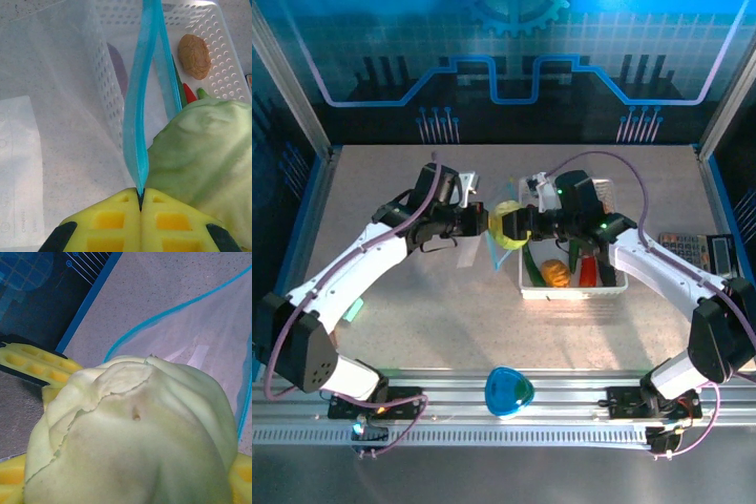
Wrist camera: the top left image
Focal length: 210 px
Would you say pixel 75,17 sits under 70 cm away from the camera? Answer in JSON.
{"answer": true}
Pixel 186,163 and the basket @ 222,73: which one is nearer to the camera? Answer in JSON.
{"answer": "pixel 186,163"}
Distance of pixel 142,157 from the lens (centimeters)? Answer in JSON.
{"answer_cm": 9.1}
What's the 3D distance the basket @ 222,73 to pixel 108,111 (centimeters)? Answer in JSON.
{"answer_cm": 24.1}
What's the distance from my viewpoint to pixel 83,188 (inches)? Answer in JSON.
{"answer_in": 11.2}
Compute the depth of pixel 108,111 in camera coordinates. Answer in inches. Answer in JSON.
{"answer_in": 11.8}
